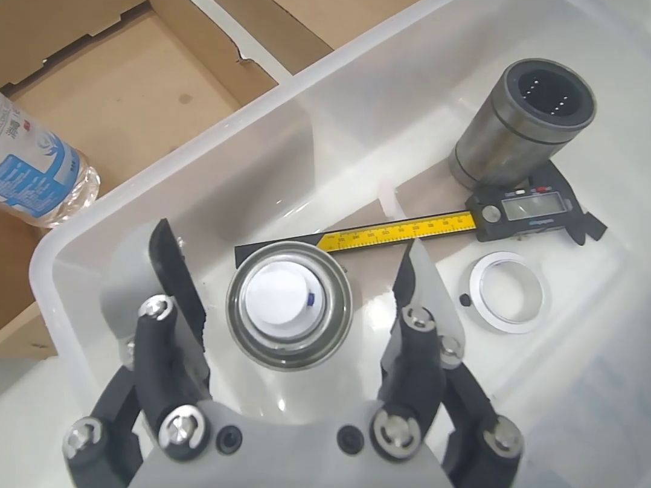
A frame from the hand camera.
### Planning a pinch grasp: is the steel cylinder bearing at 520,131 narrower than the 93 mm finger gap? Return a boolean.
True

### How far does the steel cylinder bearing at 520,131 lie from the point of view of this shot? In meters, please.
Roughly 0.148 m from the viewpoint.

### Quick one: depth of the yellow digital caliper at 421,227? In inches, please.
It's roughly 7.5 in from the lens.

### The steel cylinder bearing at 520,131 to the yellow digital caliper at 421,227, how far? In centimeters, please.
About 7.4 cm.

